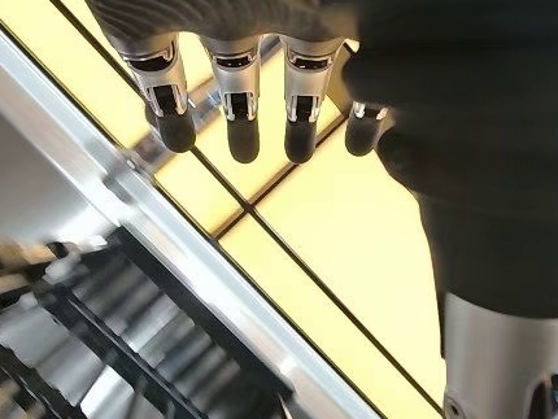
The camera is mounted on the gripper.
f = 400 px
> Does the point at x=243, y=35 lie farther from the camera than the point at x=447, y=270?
Yep.
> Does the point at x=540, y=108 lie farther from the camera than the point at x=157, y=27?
Nope.
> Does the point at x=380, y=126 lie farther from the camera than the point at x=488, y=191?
Yep.
